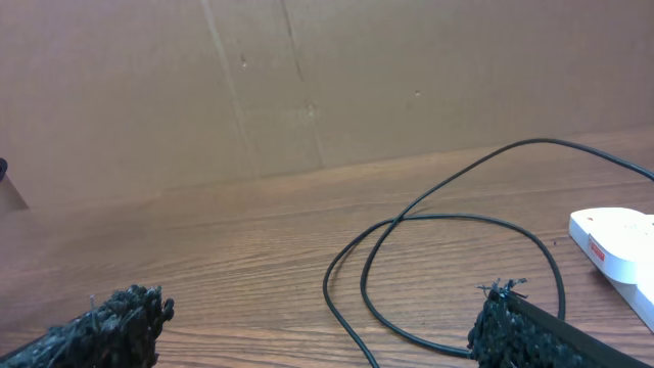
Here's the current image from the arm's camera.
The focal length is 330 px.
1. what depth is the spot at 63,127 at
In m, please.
0.732
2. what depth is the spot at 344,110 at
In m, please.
0.600
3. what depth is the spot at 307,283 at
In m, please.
0.372
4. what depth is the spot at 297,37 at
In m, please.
0.559
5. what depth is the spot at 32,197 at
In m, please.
0.853
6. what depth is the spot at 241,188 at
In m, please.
0.659
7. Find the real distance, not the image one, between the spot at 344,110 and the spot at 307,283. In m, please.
0.338
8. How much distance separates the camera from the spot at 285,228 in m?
0.488
